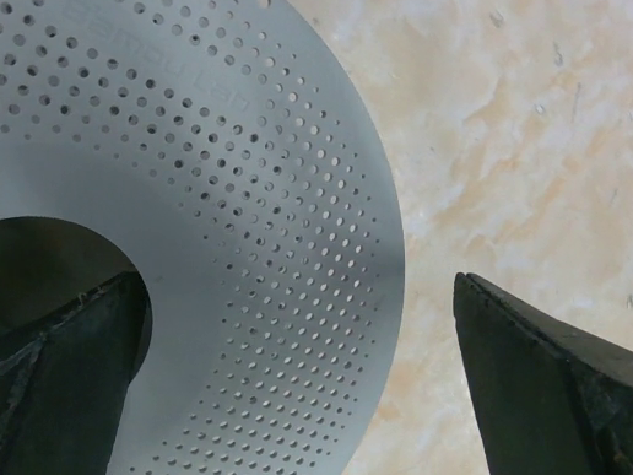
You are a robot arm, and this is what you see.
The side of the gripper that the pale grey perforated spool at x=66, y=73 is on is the left.
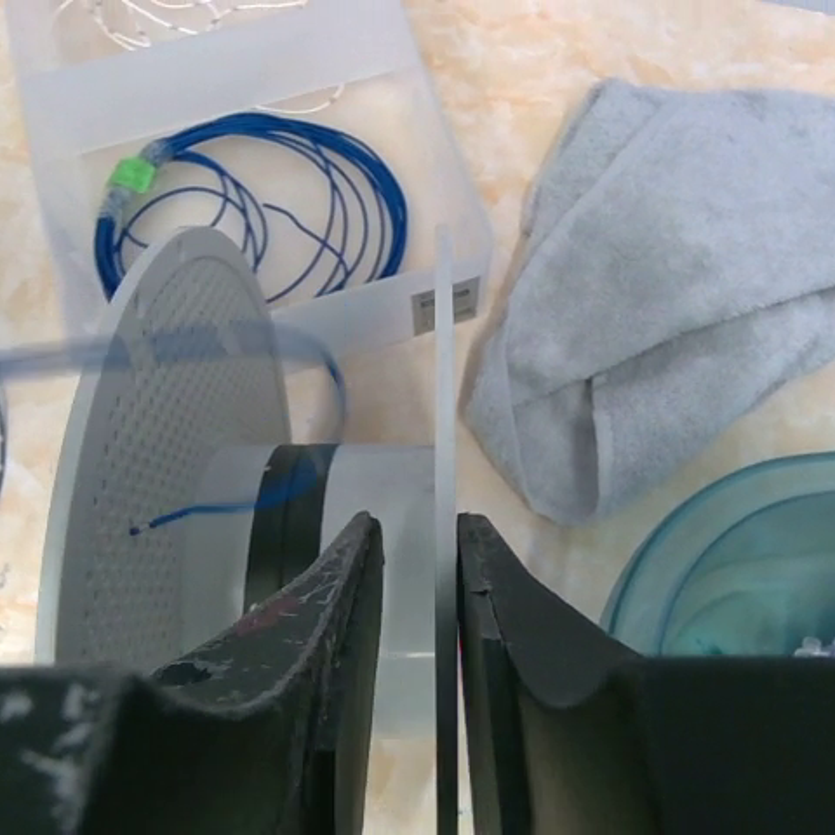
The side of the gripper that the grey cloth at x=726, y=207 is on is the right.
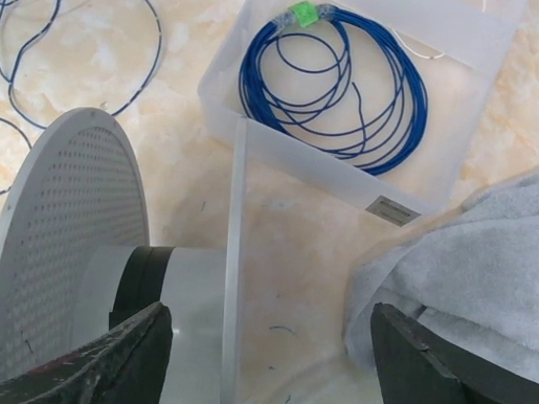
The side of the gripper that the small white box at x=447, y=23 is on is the right.
